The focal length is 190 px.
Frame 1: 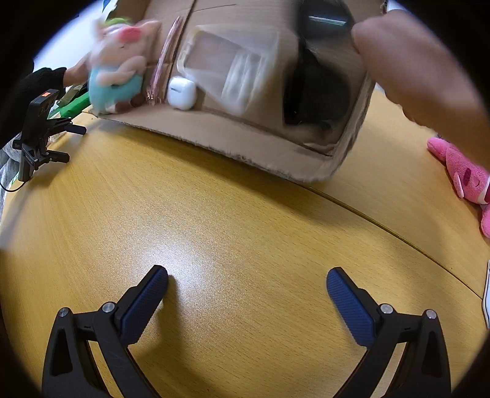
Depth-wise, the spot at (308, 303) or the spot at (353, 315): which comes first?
the spot at (353, 315)

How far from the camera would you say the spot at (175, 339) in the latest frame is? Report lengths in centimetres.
~9.0 cm

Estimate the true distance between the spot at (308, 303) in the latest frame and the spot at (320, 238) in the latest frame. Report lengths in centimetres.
~4.9 cm

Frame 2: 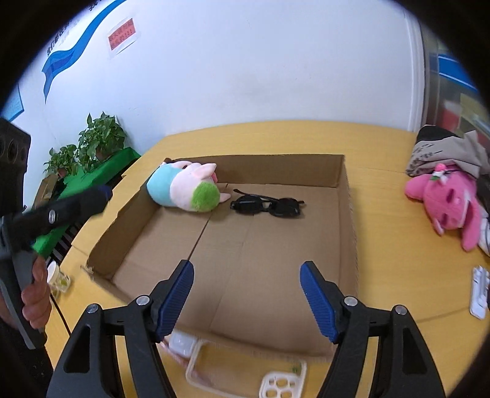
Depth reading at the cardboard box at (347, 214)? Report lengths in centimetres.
~25.5 cm

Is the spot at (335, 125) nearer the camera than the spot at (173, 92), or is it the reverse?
the spot at (335, 125)

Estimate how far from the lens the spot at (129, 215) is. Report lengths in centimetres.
~37.1 cm

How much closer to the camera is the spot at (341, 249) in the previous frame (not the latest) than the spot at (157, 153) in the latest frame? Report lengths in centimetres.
66.8 cm

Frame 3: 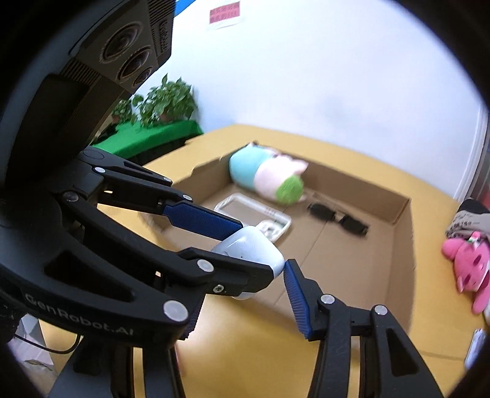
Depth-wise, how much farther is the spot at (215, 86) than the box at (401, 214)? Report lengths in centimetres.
~63.8 cm

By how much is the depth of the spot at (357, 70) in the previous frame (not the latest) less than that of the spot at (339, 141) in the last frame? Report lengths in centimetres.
27.8 cm

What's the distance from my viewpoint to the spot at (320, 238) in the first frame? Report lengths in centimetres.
~13.1 cm

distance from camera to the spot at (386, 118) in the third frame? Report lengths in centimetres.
~57.5 cm

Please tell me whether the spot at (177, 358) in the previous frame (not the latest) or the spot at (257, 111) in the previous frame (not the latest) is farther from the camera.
the spot at (257, 111) in the previous frame (not the latest)

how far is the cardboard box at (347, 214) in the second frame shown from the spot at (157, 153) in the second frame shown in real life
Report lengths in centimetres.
~83.2 cm

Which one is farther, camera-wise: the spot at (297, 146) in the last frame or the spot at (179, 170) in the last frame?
the spot at (297, 146) in the last frame

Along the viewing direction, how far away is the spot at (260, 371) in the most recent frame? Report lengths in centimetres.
~17.2 cm

